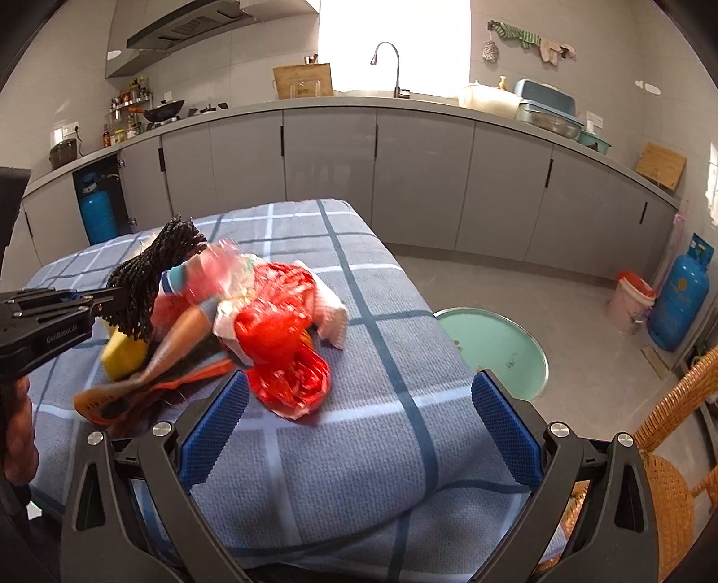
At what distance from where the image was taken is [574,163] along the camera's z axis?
0.918 m

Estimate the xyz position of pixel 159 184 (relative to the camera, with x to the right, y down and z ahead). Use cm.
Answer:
(-122.3, -66.9, 126.9)

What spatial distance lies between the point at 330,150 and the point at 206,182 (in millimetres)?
716

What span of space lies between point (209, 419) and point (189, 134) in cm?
160.8

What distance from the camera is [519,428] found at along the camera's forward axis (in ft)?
0.229

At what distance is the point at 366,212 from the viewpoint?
1273mm

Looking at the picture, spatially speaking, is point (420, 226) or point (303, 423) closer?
point (303, 423)

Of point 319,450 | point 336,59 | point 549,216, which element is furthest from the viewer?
point 336,59

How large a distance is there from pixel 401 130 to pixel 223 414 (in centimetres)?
121.5

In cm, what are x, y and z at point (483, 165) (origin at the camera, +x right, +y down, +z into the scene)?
(54.7, -57.3, 104.7)

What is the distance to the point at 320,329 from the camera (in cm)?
23.7

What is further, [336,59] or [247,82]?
[247,82]

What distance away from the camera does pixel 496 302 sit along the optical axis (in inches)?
44.23

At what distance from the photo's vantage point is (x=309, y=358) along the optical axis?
8.07 inches

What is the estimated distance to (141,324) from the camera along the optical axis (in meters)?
0.170

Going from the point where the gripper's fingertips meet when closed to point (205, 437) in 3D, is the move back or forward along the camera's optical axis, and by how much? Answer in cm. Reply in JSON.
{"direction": "back", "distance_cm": 5.8}

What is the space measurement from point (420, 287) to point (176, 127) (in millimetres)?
1549

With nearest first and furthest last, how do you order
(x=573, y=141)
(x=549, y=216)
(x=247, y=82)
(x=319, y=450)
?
(x=319, y=450) < (x=573, y=141) < (x=549, y=216) < (x=247, y=82)

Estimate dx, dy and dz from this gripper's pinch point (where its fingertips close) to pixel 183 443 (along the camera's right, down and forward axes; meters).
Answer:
(-0.054, 0.008, -0.068)

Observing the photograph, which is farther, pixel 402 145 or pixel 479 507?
pixel 402 145

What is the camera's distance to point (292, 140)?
110.2cm

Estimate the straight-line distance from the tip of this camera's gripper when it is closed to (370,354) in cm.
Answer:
11.5

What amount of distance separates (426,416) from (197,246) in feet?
0.747

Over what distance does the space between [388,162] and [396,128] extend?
15.9 centimetres

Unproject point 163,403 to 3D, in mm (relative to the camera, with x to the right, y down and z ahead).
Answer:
(-166, 92, 178)

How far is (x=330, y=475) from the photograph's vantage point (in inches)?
6.09

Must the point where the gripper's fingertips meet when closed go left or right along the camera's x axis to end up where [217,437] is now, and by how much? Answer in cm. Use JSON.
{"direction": "left", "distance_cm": 5.1}
